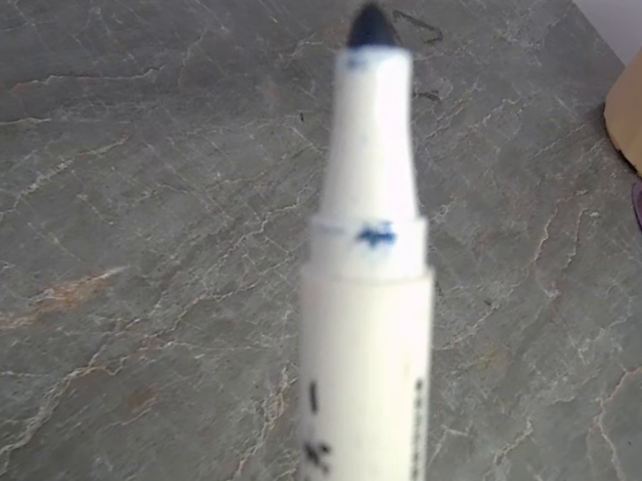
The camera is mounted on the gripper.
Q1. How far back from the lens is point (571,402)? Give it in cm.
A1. 31.4 cm

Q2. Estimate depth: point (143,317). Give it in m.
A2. 0.249 m

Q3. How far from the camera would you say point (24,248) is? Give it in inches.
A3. 9.7 in

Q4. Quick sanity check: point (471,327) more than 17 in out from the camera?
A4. no

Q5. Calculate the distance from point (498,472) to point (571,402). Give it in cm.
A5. 7.0 cm

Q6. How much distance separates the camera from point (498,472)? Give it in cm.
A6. 27.3 cm

